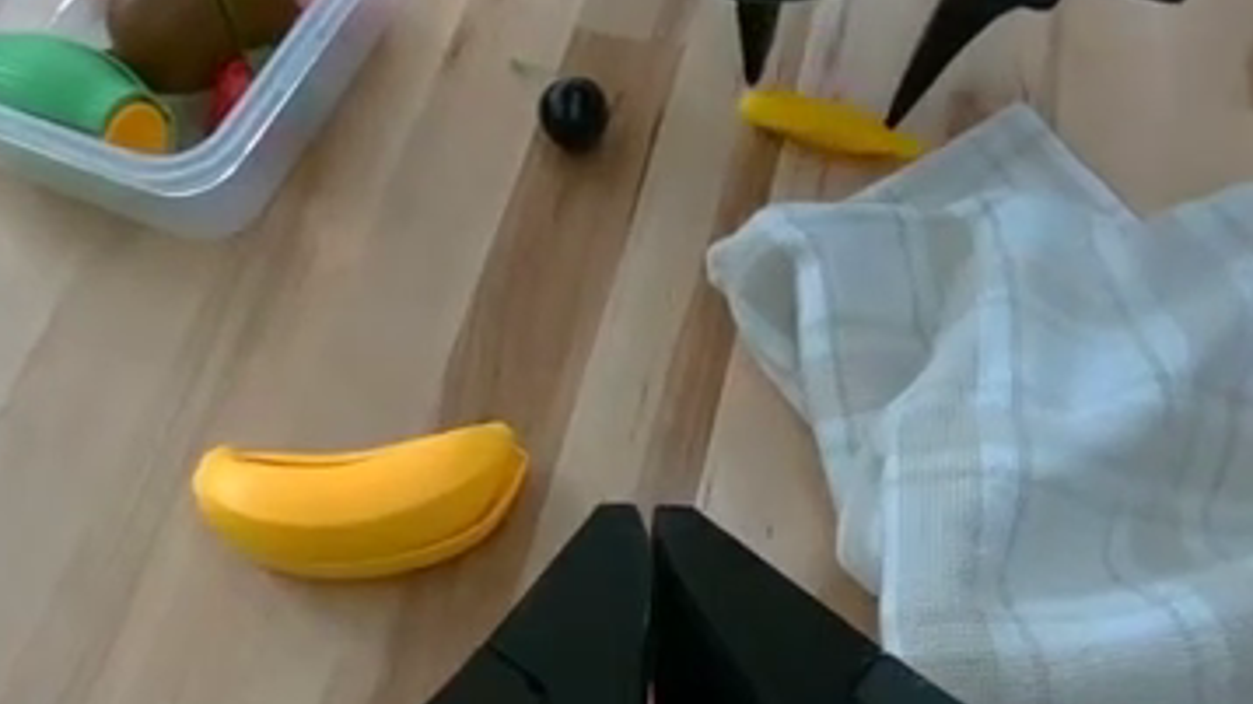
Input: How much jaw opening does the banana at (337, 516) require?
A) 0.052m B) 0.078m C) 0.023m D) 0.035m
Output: D
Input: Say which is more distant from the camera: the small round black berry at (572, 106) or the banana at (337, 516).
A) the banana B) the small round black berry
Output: B
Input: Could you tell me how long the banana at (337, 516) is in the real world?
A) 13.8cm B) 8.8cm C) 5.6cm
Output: B
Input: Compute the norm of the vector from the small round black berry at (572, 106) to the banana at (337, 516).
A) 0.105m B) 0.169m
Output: B
